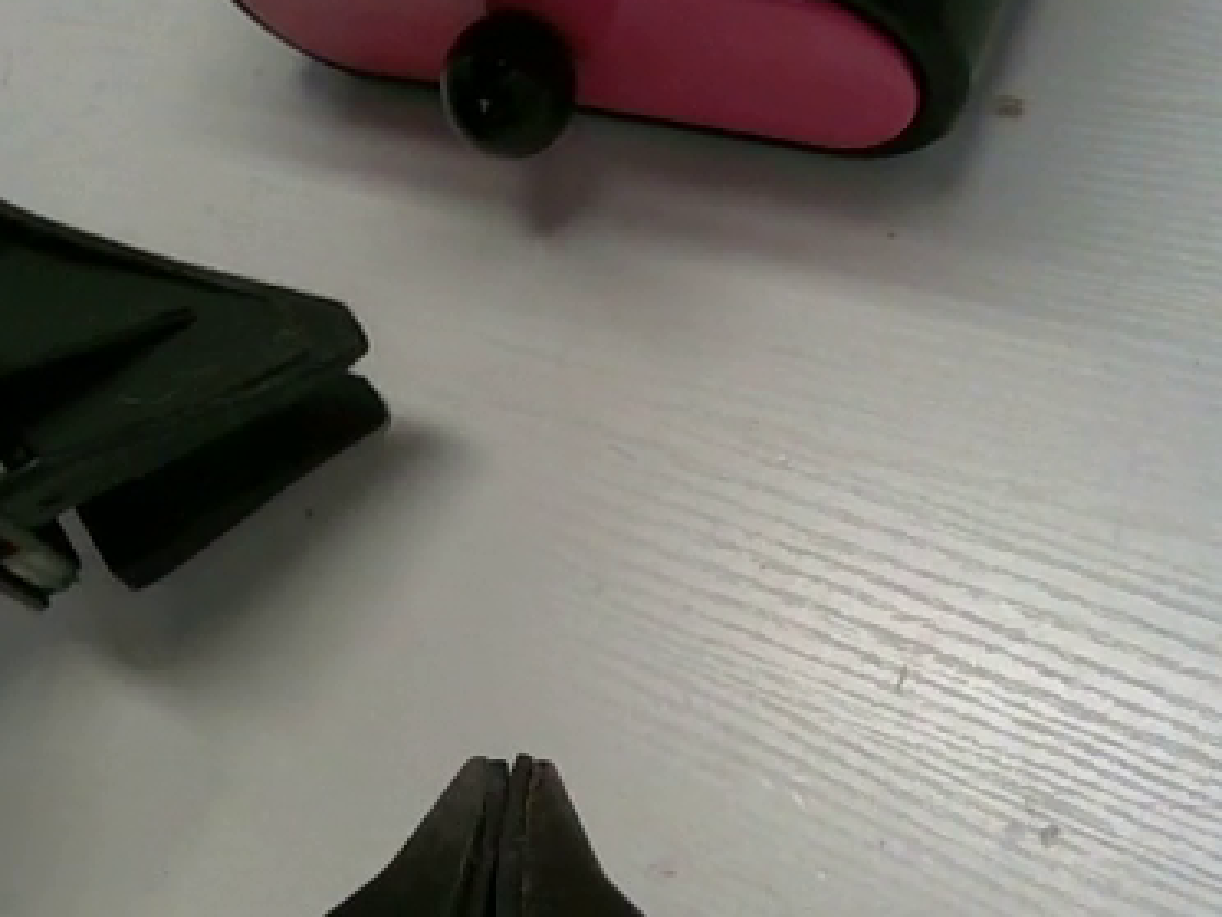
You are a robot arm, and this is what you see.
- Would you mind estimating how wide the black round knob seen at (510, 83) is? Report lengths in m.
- ~0.029m
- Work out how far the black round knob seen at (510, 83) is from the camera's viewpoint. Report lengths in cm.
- ~27.7cm
